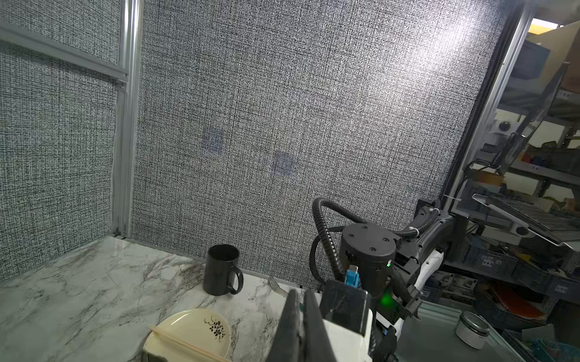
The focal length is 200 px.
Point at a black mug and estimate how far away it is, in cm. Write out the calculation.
Location: (222, 268)
Opposite edges: (205, 269), (240, 269)
Apparent size = 240 - 205 = 35 px
Real size: about 8.5 cm
Depth = focal length * real size / apparent size = 200 * 8.5 / 35 = 48.6 cm
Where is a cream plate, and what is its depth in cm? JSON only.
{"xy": [200, 326], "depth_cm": 42.2}
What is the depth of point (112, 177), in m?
0.64
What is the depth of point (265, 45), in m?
0.58
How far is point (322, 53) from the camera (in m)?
0.57
